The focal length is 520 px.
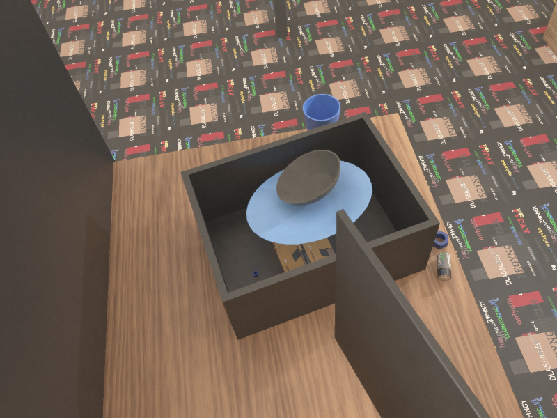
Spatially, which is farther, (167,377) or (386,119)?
(386,119)

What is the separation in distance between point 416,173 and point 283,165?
0.317m

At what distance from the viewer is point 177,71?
2.523 meters

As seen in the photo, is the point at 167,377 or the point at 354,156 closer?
the point at 167,377

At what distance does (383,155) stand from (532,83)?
1.614 m

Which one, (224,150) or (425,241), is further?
(224,150)

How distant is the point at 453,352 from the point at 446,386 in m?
0.534

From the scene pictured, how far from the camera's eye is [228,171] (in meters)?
1.047

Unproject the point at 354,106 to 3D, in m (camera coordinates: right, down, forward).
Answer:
(0.337, -0.451, 2.283)

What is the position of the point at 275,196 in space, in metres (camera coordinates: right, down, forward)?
(-0.006, -0.026, 1.040)

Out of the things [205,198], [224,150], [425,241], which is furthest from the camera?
[224,150]

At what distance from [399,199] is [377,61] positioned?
159.9 cm

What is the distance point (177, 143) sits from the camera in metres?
2.247

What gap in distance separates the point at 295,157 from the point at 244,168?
0.113m

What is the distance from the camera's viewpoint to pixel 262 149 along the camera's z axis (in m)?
1.035

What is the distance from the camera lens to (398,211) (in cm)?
104.1

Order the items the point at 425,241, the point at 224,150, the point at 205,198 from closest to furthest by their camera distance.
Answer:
the point at 425,241 < the point at 205,198 < the point at 224,150

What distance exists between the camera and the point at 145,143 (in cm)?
226.0

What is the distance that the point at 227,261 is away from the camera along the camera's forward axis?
1.086 meters

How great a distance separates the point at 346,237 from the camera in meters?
0.539

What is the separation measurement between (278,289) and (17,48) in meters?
0.586

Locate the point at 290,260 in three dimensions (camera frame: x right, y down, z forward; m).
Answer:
(0.023, 0.099, 0.985)

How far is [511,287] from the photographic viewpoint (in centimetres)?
173.7
